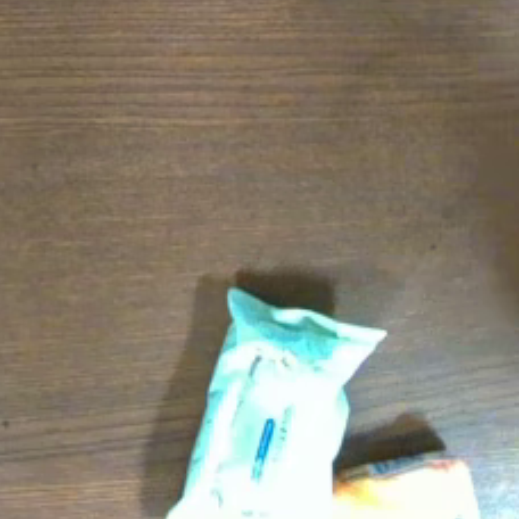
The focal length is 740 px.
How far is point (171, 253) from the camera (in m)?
0.374
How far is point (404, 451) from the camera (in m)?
0.386
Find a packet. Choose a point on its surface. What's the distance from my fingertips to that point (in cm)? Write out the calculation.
Where the fingertips would meet: pixel (181, 417), depth ≈ 9.5 cm
Packet: pixel (260, 474), depth ≈ 34.7 cm
Ahead = object depth − fingertip depth = 34.7 − 9.5 = 25.2 cm
Right of the fingertips ≈ 3.5 cm
Down from the fingertips ≈ 11.7 cm
Straight-line distance = √(ahead² + right² + down²) = √(25.2² + 3.5² + 11.7²) = 28.0 cm
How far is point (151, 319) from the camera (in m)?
0.373
